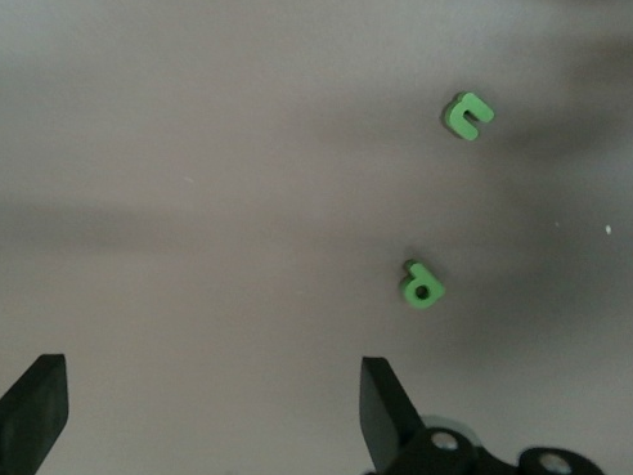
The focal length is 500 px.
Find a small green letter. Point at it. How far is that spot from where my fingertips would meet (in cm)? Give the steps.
Where the fingertips would meet: pixel (213, 384), depth: about 16.4 cm
Small green letter: pixel (422, 290), depth: about 34.6 cm
Ahead = object depth - fingertip depth = 34.6 - 16.4 = 18.2 cm
Right of the fingertips: about 13.4 cm
Down from the fingertips: about 0.3 cm
Total distance = sqrt(ahead^2 + right^2 + down^2) = sqrt(18.2^2 + 13.4^2 + 0.3^2) = 22.6 cm
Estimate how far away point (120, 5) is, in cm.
29.4
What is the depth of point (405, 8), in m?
0.297
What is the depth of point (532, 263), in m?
0.344
